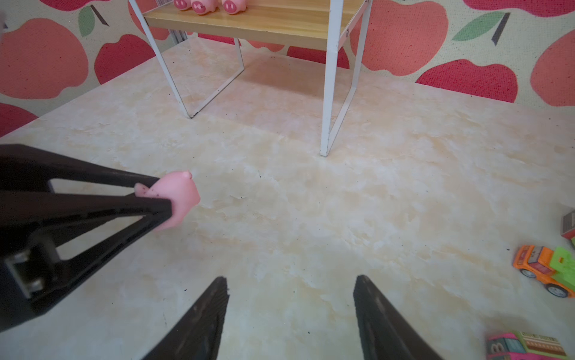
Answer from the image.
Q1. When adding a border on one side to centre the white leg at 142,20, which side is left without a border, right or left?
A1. Right

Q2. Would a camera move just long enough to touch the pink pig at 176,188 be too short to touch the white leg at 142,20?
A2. Yes

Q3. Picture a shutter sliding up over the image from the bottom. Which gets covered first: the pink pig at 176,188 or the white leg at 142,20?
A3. The pink pig

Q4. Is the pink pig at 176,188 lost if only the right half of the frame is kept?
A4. Yes

